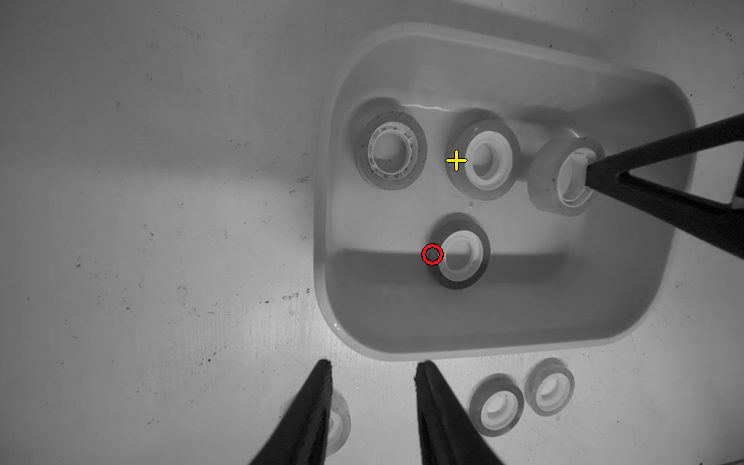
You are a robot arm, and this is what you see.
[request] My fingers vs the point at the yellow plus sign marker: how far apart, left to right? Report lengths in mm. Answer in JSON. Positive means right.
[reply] {"right_mm": 63}
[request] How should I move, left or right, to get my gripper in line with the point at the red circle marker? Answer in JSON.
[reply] {"estimate": "right"}
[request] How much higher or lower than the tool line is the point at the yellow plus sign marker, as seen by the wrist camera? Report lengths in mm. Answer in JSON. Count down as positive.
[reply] {"down_mm": -44}
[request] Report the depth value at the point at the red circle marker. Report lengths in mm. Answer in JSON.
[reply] {"estimate_mm": 208}
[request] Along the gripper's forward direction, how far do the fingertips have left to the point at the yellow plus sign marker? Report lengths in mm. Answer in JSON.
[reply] {"estimate_mm": 132}
